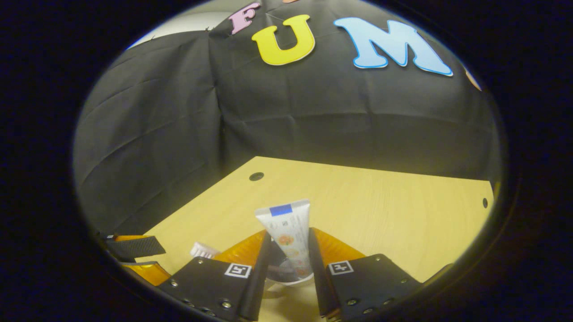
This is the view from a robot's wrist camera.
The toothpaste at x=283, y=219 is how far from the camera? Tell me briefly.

Looks like 4.0 in.

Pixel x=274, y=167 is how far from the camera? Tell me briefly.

Looks like 20.7 in.

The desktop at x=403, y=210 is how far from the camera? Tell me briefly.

Looks like 8.3 in.

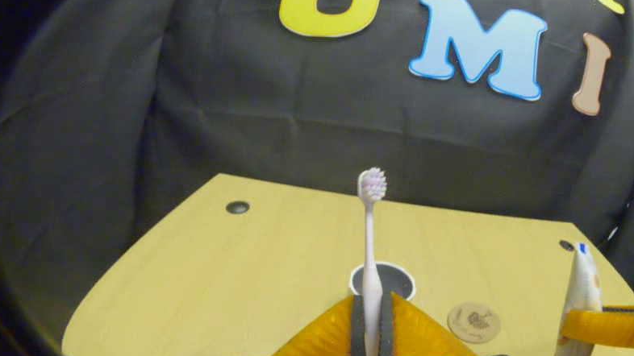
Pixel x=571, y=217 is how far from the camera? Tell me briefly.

Looks like 23.7 in.

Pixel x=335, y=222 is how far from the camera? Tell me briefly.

Looks like 26.6 in.

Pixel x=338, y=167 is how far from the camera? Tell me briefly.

Looks like 31.5 in.

